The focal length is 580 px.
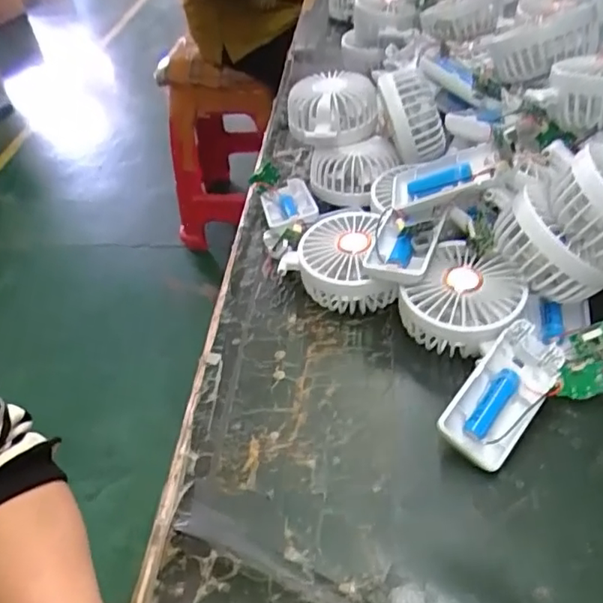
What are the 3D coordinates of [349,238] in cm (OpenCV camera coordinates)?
(3.8, -5.0, 45.6)

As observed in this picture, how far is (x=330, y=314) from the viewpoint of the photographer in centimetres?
45.9

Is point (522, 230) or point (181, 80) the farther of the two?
point (181, 80)

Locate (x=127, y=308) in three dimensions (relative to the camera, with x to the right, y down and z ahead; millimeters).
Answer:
(-550, 22, 1813)

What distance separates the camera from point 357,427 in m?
0.38

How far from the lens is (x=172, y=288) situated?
5.697 feet

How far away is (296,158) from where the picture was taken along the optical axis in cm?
63.5

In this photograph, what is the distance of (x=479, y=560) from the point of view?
12.33 inches

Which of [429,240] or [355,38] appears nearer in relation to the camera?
[429,240]

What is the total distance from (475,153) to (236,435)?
279 mm

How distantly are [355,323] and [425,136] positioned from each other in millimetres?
191

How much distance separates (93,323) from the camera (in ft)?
6.08

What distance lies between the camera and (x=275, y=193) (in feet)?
1.83

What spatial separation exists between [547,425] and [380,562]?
0.14m

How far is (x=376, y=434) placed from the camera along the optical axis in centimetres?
37.3

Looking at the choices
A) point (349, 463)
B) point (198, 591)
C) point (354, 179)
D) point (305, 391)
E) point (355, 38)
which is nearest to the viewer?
point (198, 591)

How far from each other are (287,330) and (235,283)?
7.8 cm

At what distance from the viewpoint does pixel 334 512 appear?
13.41 inches

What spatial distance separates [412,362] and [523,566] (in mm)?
151

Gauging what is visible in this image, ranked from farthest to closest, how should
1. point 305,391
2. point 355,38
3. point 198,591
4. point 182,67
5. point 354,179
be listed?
1. point 182,67
2. point 355,38
3. point 354,179
4. point 305,391
5. point 198,591

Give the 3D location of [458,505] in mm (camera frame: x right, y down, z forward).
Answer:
(92, 119, 337)

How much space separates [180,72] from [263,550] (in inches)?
58.61
